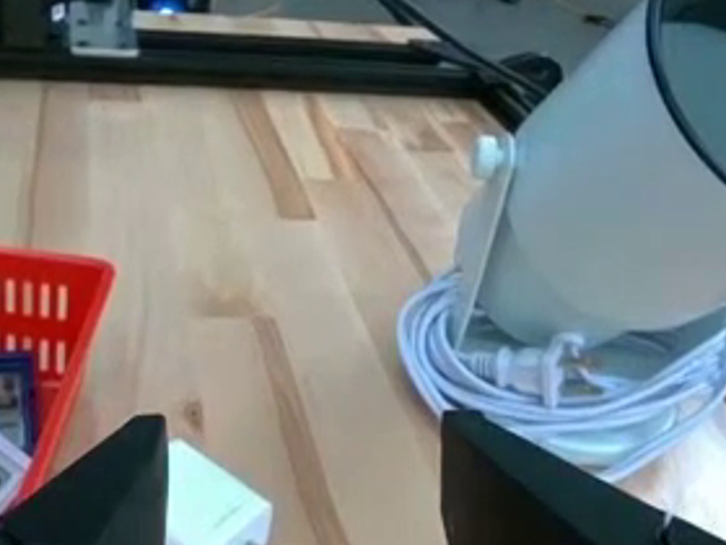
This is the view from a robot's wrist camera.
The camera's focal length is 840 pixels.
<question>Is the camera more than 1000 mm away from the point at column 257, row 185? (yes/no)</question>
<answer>no</answer>
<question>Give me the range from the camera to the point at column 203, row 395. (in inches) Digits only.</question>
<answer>14.1</answer>
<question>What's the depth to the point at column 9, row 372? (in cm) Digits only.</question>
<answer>32.1</answer>
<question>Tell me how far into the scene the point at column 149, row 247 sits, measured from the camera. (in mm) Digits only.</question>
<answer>450</answer>
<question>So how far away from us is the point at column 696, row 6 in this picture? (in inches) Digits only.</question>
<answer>12.5</answer>
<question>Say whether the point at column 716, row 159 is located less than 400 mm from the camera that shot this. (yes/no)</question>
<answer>yes</answer>
